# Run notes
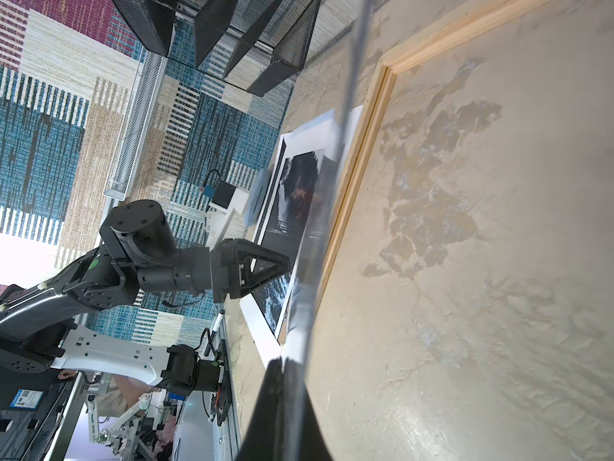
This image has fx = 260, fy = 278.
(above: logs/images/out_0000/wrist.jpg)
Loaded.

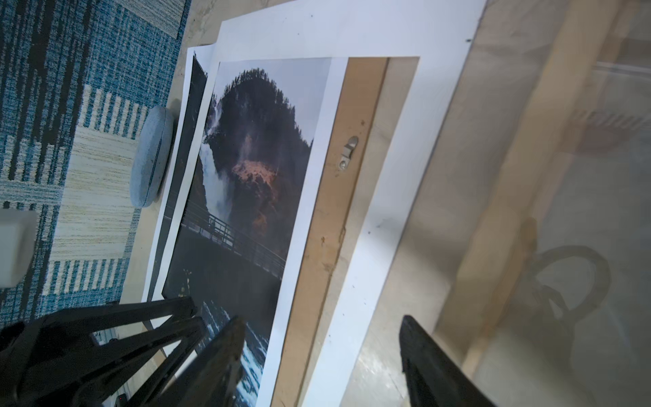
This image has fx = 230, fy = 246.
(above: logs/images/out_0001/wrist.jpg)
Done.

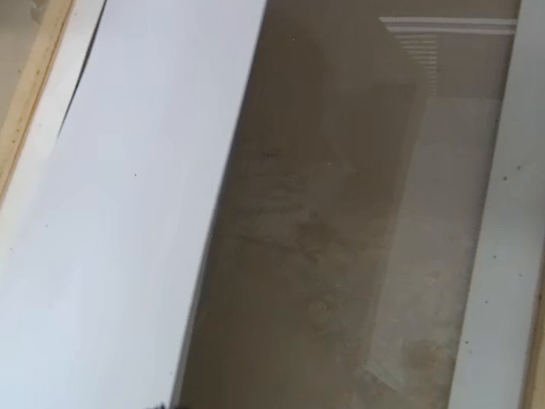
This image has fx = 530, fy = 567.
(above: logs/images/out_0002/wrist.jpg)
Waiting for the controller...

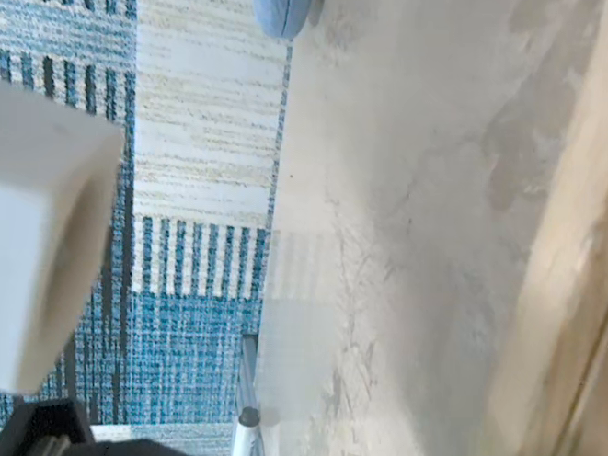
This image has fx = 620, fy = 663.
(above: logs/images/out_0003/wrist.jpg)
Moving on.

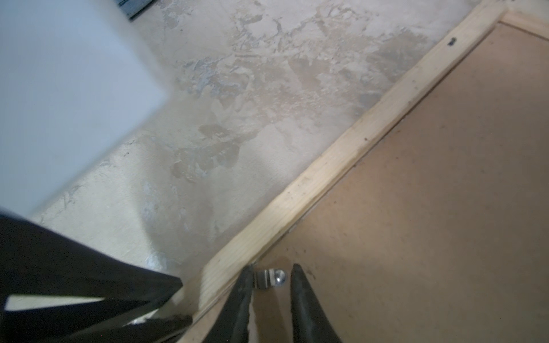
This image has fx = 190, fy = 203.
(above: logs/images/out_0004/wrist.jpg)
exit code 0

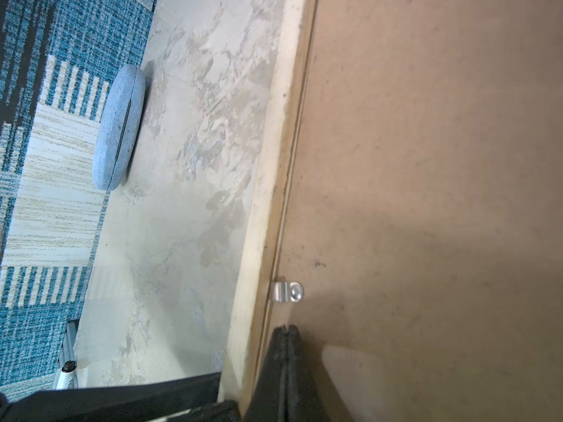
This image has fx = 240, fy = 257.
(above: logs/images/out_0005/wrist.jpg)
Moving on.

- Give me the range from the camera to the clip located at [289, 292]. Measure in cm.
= 10.7
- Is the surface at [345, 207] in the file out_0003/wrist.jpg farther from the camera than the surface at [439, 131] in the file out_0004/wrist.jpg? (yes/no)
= Yes
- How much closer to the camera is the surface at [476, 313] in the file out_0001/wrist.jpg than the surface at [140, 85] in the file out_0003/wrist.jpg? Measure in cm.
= 41.7
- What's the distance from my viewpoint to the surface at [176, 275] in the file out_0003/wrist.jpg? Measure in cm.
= 59.2
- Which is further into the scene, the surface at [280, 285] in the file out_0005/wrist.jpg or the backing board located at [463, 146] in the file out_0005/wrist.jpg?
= surface at [280, 285] in the file out_0005/wrist.jpg
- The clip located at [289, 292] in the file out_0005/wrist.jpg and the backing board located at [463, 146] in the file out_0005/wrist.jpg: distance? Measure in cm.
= 8.2
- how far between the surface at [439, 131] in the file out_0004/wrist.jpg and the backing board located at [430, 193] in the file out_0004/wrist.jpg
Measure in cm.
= 3.5
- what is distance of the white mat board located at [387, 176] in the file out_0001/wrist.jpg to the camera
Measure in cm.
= 14.2
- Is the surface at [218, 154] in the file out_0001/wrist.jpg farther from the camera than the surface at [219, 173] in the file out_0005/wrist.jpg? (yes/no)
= Yes
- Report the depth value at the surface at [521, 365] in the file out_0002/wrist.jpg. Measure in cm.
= 26.6
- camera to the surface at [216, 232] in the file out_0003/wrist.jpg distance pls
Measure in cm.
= 58.1
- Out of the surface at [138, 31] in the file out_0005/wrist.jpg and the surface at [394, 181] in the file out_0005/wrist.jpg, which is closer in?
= surface at [394, 181] in the file out_0005/wrist.jpg
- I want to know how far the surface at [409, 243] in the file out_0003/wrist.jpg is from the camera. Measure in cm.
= 20.7
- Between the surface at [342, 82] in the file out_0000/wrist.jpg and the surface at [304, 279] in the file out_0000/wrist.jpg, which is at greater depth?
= surface at [342, 82] in the file out_0000/wrist.jpg
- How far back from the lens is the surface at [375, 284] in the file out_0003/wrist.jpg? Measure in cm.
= 23.9
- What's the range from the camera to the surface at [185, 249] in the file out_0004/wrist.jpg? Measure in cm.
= 13.2
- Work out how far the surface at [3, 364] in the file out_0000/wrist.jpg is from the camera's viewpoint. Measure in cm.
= 37.5
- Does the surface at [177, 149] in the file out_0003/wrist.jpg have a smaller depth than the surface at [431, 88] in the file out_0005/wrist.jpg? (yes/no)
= No
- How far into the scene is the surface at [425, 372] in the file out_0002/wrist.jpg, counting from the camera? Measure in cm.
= 27.3
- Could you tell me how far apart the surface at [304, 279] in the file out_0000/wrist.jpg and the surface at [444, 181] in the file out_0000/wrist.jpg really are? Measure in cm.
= 22.5
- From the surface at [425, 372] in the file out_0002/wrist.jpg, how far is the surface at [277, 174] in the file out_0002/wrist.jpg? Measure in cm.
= 11.5
